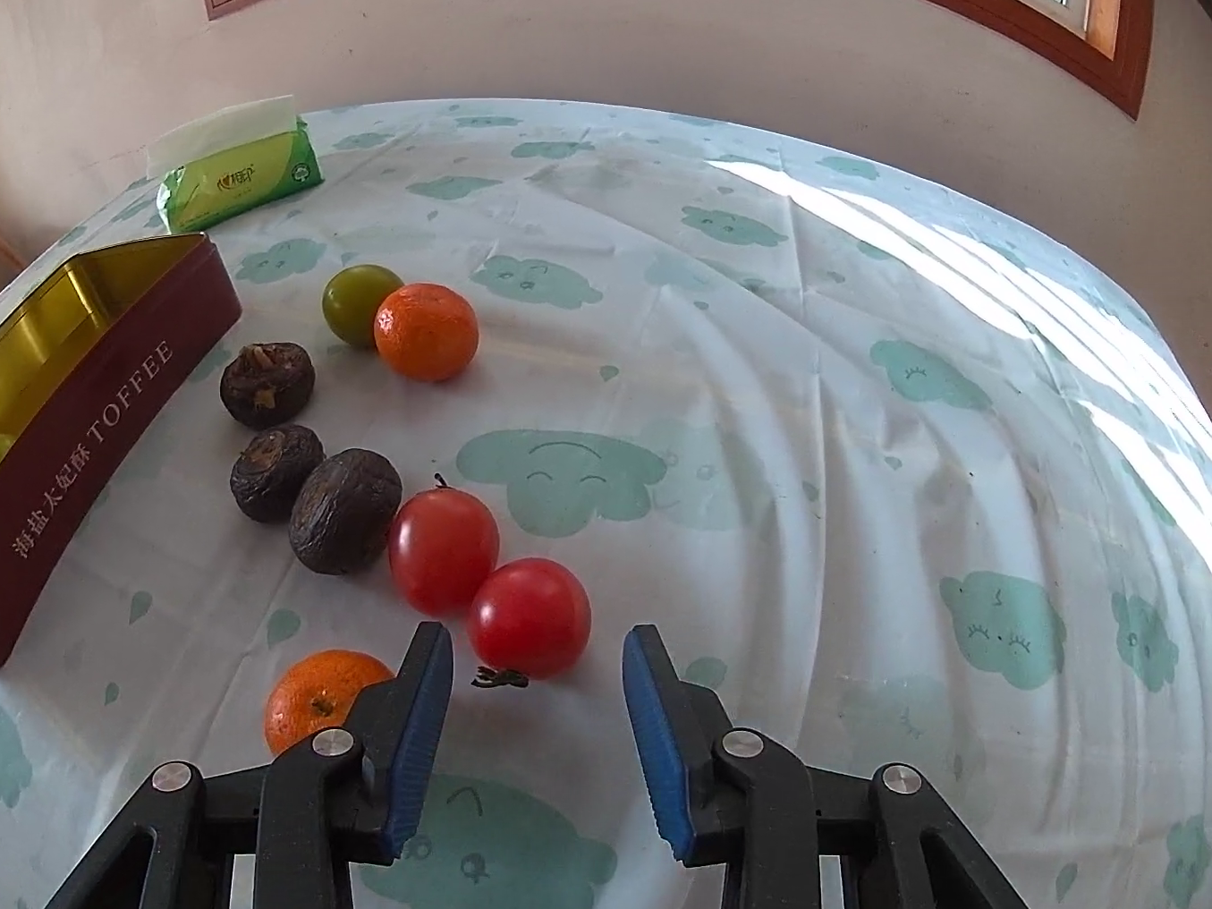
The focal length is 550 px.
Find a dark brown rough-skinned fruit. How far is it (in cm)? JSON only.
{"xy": [345, 505], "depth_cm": 14.5}
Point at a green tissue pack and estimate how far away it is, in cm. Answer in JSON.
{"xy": [231, 161], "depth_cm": 31.9}
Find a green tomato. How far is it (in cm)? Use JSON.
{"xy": [355, 291], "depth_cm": 20.9}
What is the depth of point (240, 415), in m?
0.196
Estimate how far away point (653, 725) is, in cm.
9.1
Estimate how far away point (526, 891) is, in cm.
10.9
